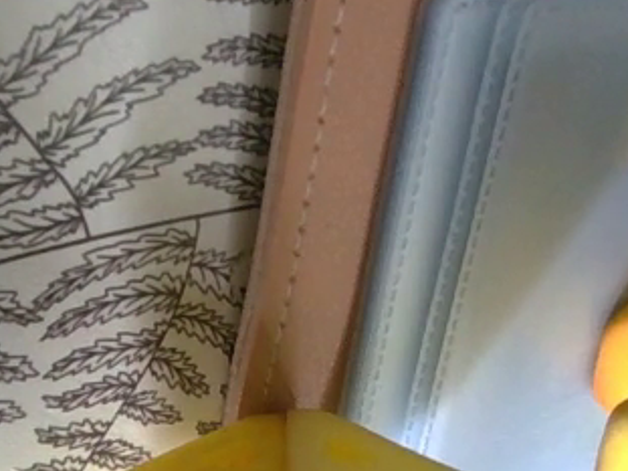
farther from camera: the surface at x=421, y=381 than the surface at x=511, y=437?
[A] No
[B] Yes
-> [A] No
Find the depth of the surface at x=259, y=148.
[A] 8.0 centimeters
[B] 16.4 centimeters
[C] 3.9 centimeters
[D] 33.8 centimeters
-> [A] 8.0 centimeters
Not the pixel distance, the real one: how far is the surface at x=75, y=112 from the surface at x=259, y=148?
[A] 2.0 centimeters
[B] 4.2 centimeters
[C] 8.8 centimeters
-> [A] 2.0 centimeters
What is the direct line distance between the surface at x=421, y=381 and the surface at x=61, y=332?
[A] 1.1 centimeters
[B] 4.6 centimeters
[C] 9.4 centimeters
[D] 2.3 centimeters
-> [B] 4.6 centimeters
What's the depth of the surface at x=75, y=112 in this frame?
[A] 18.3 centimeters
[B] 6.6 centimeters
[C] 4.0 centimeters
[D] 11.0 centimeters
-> [B] 6.6 centimeters
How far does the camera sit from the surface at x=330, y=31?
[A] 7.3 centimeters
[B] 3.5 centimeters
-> [A] 7.3 centimeters
